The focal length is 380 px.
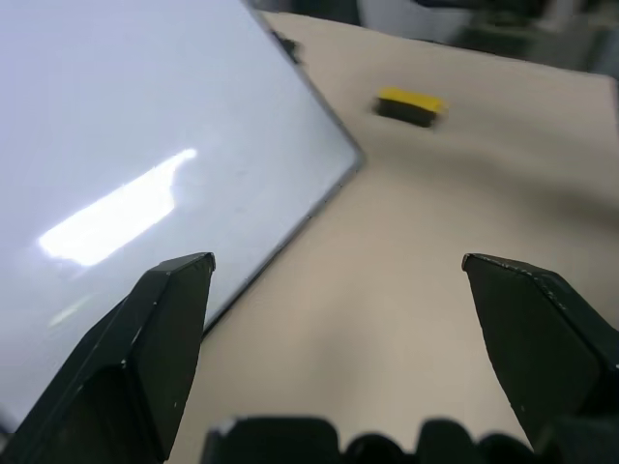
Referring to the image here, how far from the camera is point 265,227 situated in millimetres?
241

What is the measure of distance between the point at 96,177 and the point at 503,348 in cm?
18.8

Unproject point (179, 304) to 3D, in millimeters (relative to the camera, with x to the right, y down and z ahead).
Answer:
(-26, 14, 76)

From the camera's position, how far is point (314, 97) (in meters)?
0.33

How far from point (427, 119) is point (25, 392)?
1.223ft

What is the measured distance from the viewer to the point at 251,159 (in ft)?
0.84

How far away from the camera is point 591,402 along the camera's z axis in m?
0.06

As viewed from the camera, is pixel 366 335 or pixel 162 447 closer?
pixel 162 447

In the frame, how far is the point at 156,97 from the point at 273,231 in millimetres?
107

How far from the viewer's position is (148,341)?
0.06m

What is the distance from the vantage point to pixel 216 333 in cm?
19.6

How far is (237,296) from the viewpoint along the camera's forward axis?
214mm

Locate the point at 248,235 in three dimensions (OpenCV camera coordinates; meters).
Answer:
(-0.037, 0.001, 0.230)

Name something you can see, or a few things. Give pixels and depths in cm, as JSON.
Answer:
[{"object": "eraser", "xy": [410, 103], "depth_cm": 38.7}]

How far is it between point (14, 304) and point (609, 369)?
189mm

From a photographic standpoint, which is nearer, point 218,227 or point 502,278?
point 502,278

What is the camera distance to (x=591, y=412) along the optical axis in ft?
0.20

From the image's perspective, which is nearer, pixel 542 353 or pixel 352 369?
pixel 542 353
